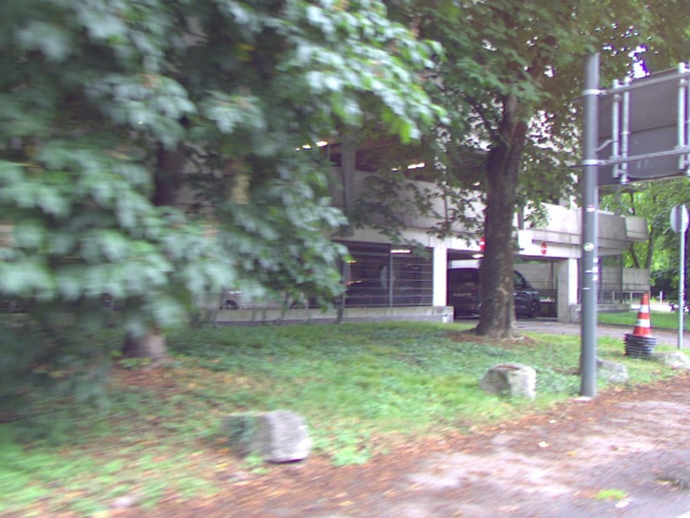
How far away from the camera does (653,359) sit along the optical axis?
513 inches

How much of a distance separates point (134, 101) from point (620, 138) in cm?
726

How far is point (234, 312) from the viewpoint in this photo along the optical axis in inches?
556

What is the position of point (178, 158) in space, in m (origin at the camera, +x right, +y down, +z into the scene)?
(-1.87, -1.09, 7.91)

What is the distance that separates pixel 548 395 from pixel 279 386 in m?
3.18

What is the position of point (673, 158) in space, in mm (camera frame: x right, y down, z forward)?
(3914, -1166, 9473)

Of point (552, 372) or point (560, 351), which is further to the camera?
point (560, 351)

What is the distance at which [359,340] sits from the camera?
12.6 metres

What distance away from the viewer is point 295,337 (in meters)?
12.5

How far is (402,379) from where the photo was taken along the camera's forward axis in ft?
27.9

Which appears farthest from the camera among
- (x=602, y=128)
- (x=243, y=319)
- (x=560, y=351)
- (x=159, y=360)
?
(x=243, y=319)

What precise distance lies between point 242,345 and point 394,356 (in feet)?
7.20

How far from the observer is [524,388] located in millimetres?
8685

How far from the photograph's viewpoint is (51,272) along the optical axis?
3.97 metres

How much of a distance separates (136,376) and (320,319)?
897 centimetres

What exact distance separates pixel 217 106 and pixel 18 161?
1.27m

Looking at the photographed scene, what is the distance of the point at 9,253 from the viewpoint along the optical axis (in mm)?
4174

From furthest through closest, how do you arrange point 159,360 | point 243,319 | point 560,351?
point 243,319
point 560,351
point 159,360

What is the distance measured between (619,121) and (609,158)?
0.47 meters

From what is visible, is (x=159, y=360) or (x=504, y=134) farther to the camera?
(x=504, y=134)

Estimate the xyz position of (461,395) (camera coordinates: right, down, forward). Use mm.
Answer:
(1241, 1438, 8102)

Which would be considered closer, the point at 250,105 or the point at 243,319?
the point at 250,105

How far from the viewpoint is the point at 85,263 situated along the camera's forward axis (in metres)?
4.17
